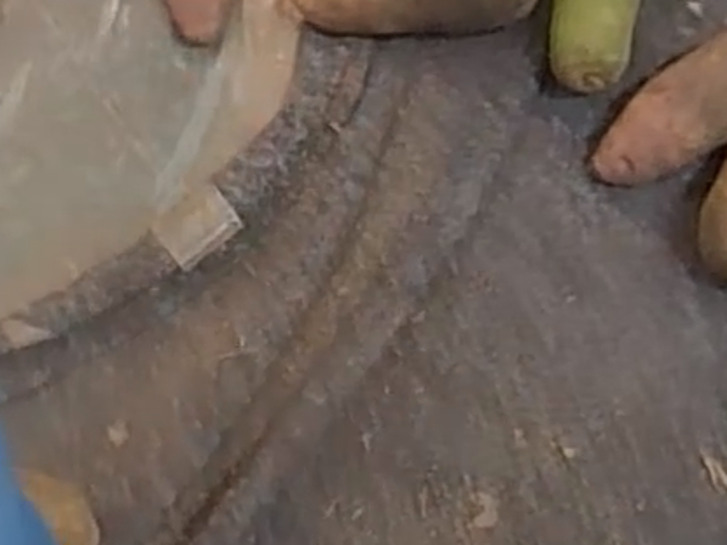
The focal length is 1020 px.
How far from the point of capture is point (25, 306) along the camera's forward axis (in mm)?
659

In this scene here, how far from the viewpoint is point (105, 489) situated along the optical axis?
618mm

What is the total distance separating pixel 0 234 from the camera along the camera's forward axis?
2.208ft

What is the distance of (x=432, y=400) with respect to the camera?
25.60 inches

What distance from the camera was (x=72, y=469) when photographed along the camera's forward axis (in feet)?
2.046

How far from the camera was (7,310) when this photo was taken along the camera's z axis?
660 mm

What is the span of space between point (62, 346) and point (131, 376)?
0.166ft

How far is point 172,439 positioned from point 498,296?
0.750 ft

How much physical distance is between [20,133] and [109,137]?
6.1cm

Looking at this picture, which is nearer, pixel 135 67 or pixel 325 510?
pixel 325 510

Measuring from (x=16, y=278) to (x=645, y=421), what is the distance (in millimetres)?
417

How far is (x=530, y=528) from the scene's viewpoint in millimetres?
637

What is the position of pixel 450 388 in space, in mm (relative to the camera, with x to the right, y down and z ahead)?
(54, 74, 653)

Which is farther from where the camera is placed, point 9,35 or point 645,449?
point 9,35

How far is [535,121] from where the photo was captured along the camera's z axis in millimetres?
701

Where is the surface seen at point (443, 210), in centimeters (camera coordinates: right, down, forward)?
(5.2, -4.1, 67.0)

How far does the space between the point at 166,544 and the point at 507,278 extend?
0.275m

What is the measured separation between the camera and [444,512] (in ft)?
2.086

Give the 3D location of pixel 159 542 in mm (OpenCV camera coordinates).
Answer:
(-126, 167, 629)

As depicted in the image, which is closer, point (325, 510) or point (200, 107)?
point (325, 510)

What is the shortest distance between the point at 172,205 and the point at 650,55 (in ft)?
1.142
